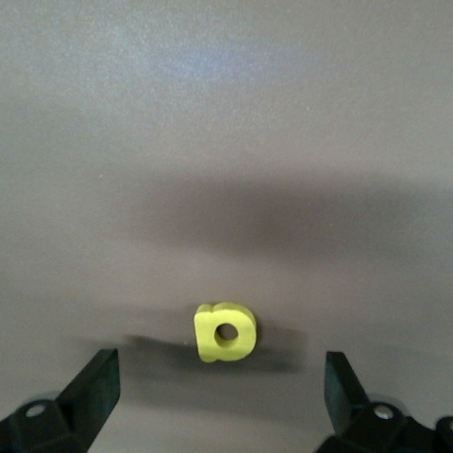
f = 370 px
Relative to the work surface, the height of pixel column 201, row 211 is 0.0 centimetres.
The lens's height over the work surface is 14.7 centimetres.
